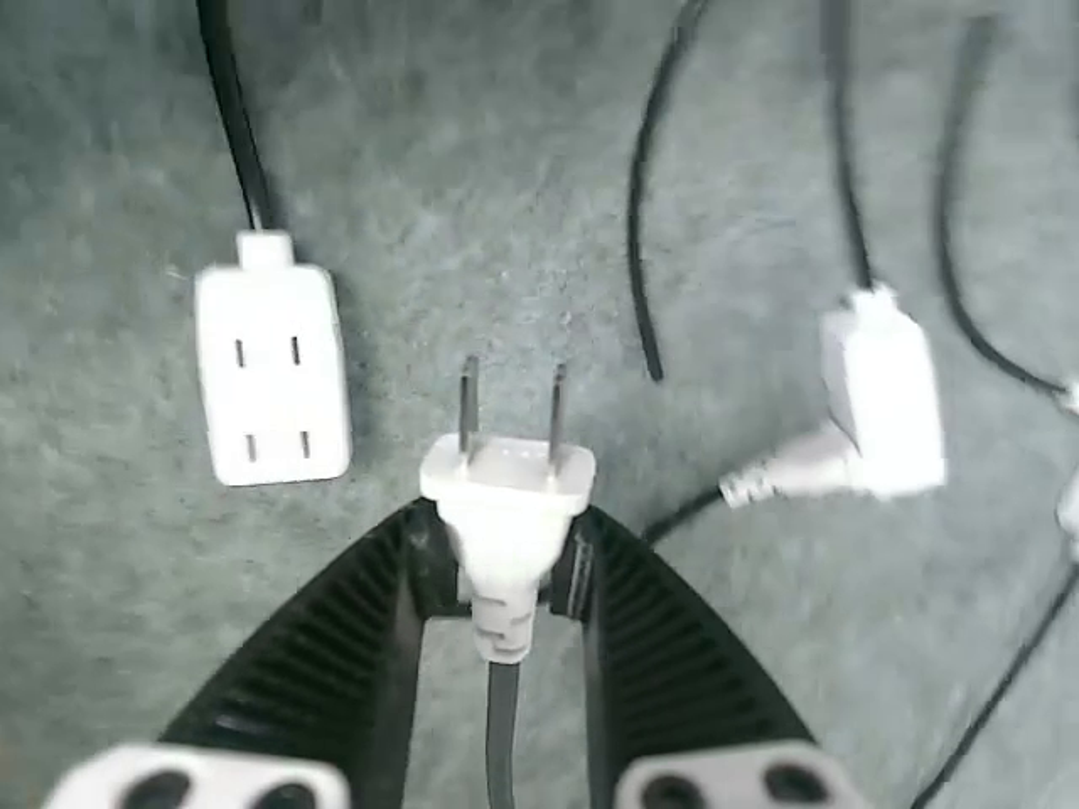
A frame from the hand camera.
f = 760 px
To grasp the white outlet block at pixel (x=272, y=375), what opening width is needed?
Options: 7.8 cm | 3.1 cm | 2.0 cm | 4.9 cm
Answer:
3.1 cm
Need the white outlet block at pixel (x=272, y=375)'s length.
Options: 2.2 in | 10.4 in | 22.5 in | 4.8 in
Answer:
2.2 in
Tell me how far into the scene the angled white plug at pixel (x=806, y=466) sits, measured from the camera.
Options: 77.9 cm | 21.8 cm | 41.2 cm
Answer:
21.8 cm
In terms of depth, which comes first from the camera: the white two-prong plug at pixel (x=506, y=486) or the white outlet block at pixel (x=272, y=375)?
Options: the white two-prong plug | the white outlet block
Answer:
the white two-prong plug
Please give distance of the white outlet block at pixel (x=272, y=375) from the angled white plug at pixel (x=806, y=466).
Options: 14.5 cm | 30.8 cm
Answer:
14.5 cm
